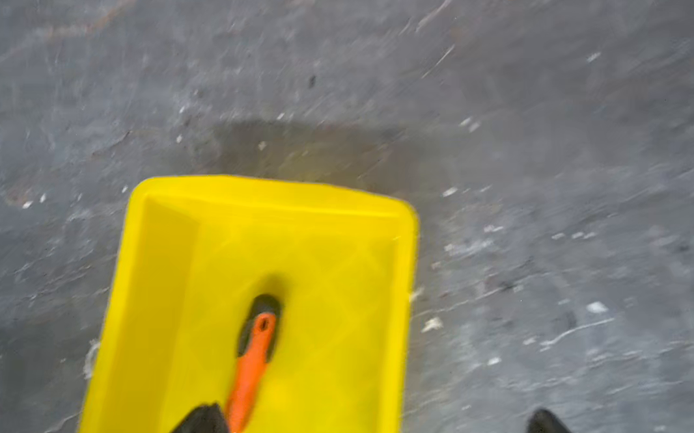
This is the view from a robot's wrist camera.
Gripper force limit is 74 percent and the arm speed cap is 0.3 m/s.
Prompt: Report the point-to-point distance between the point near column 251, row 375 and the spot at column 95, row 322. Reply in plain English.
Response: The vector from the point near column 251, row 375 to the spot at column 95, row 322 has a length of 13 cm.

Prompt: How far is the spot at column 549, row 328 from me, looking through this camera? Reply in plain English.
Response: Relative to the camera, the spot at column 549, row 328 sits at a depth of 29 cm.

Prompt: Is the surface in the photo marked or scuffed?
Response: Yes, it is.

Prompt: Is the spot at column 386, row 413 nearer the camera than the spot at column 359, row 285 is? Yes or no?
Response: Yes

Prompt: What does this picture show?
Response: A yellow plastic bin with an orange and black handled object inside it sits on a worn grey surface.

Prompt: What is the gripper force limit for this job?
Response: The gripper force limit is 74 percent.

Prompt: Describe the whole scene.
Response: An open yellow bin stands on a dark grey surface covered in scratches and pale specks. Inside it lies an orange and black object that looks like a tool handle. Two dark tips, probably the gripper's, show at the bottom edge, and the image is somewhat blurry.

